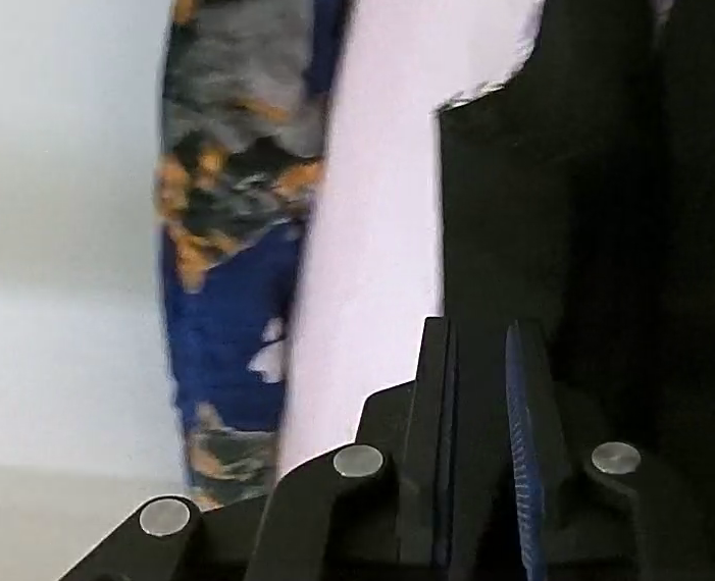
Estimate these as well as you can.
- What depth does the camera see the point at (670, 398) at?
- 12.2 cm
- Camera-to-point at (157, 484) range?
- 92.2 cm
- Tell me the distance between the camera and the point at (279, 375).
- 60.6 cm
- Measured from the camera, is the point at (154, 62) farther than the point at (572, 12)?
- yep
- Let me know the depth of the point at (103, 490).
- 91.8 cm
- Estimate the camera's range to the point at (647, 100).
- 12.6 cm
